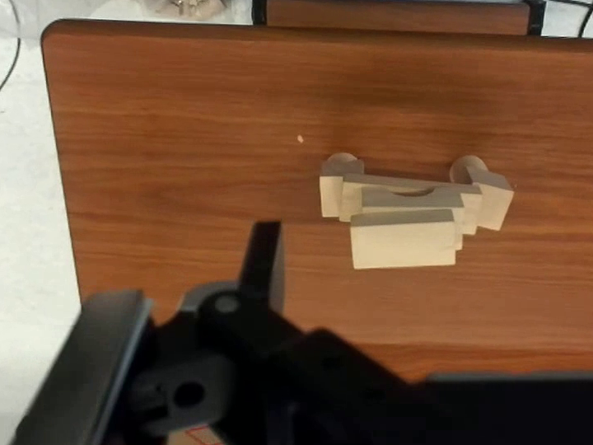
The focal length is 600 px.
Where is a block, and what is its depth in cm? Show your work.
Location: (399, 240)
Edges: (351, 242), (456, 236)
Size in the image = √((456 − 351)² + (242 − 236)²) = 105 px
Physical size ≈ 6.1 cm
Distance from the camera = focal length × physical size / size in the image = 600 × 6.1 / 105 = 34.9 cm
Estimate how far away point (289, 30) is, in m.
0.442
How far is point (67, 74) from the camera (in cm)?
45.6
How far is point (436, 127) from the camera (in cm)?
45.2
